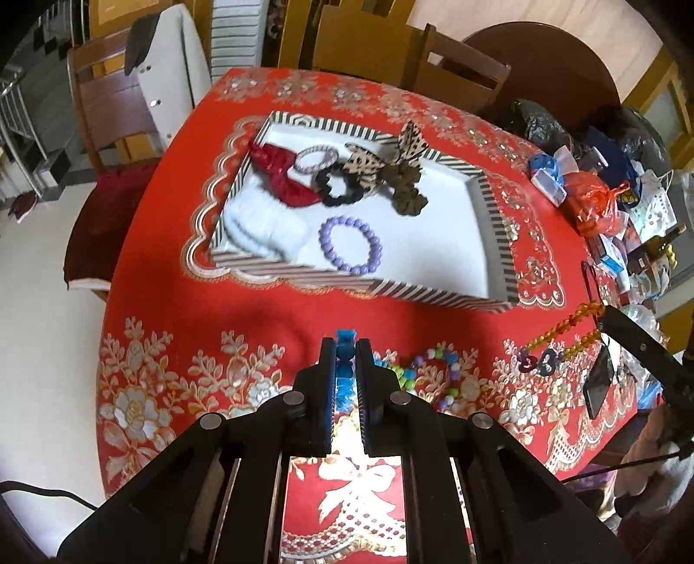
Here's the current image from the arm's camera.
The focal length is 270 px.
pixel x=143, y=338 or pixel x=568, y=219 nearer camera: Pixel x=143, y=338.
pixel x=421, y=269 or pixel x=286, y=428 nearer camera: Pixel x=286, y=428.
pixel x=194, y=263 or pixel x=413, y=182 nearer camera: Pixel x=194, y=263.
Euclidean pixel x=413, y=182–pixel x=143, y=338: 13.5 inches.
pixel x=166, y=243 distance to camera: 9.0 inches.
